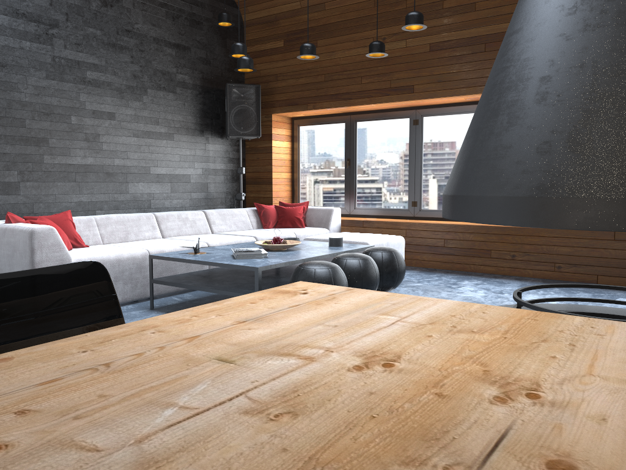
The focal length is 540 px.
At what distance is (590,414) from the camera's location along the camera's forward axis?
59cm

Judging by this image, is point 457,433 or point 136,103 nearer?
point 457,433

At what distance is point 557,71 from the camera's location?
1606 millimetres

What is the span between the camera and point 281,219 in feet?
22.1

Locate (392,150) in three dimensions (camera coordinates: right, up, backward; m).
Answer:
(1.03, 1.09, -7.06)

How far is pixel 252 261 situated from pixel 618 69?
2780 mm

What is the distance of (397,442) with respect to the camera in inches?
20.6

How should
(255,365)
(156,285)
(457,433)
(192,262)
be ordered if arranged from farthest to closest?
(156,285)
(192,262)
(255,365)
(457,433)

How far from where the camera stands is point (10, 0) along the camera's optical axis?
5111 millimetres

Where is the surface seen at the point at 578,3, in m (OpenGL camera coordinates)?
(0.79, 0.69, -1.62)

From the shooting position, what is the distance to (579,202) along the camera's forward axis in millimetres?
1463

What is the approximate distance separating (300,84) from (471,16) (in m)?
2.35

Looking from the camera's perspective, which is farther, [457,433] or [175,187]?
[175,187]

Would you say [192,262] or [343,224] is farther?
[343,224]

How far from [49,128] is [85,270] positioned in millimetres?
5090

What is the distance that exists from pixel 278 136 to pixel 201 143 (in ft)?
3.71

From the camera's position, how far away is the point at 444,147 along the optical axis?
6.66m

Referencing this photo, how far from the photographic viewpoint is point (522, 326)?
0.96m

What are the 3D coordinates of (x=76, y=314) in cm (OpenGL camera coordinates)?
(-44, -15, -101)

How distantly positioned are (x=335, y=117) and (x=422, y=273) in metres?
2.71

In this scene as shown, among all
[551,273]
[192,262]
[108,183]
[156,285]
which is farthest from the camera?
[108,183]

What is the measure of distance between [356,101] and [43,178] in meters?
3.68

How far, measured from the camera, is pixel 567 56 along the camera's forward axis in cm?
160
